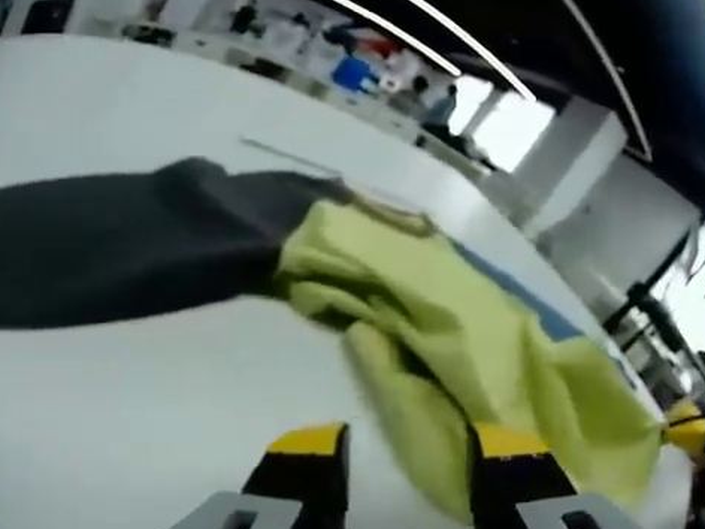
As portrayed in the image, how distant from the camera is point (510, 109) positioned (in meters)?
4.585

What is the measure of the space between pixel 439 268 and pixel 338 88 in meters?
2.088

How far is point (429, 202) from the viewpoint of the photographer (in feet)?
1.622

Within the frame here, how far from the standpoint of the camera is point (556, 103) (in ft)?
12.462

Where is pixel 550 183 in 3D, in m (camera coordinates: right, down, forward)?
(2.488, -1.115, 3.423)

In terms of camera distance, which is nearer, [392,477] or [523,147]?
[392,477]

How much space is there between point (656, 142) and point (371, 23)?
5.273m

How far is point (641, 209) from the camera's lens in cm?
296.4

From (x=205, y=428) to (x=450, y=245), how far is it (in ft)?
1.019

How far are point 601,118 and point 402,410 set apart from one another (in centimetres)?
463.4

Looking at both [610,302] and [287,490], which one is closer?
[287,490]

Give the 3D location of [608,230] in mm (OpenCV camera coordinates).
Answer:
(3496, -560, 3338)

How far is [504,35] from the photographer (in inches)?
131.61

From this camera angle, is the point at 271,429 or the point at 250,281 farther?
the point at 250,281

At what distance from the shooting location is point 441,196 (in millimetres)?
582

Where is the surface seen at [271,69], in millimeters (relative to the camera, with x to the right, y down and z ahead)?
(-1272, -2782, 3842)

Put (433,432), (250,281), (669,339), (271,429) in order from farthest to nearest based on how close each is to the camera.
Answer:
1. (669,339)
2. (250,281)
3. (433,432)
4. (271,429)

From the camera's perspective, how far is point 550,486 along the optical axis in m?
0.055

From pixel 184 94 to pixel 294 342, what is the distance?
0.420m

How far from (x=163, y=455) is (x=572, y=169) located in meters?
4.383

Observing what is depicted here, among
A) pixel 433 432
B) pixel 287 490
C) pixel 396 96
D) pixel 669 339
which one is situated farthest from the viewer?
pixel 396 96

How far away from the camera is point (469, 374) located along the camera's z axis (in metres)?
0.133

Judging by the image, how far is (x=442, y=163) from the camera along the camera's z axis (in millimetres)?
1040
